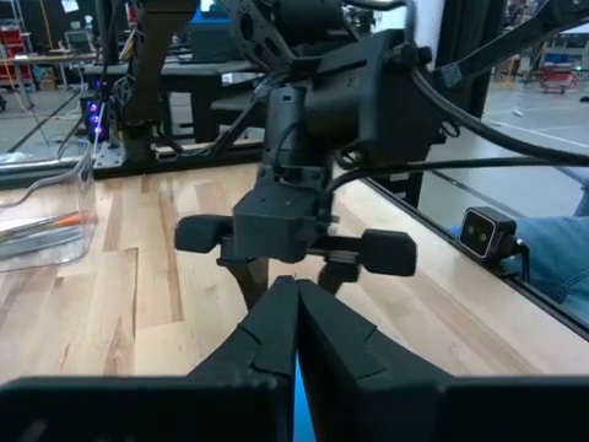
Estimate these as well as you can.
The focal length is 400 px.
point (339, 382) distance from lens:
6.7 cm
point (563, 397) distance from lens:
3.7 cm
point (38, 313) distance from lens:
30.9 cm
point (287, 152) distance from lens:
24.6 cm
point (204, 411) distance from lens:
3.5 cm
